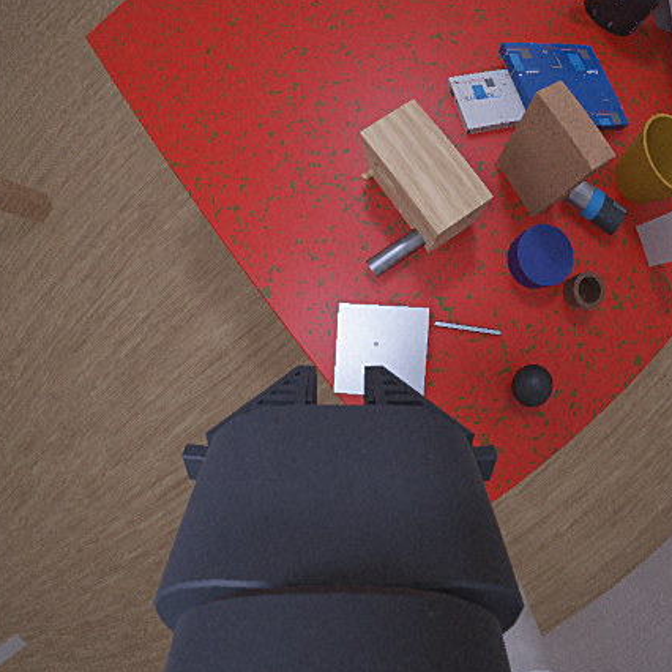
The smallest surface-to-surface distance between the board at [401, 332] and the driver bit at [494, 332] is 0.006 m.
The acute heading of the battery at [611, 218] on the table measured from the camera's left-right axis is 31°.
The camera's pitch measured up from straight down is 9°.
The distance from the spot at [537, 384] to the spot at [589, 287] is 0.113 m.
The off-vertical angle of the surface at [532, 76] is 82°.
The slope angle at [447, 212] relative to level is 0°.
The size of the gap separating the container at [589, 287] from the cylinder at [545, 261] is 0.010 m.
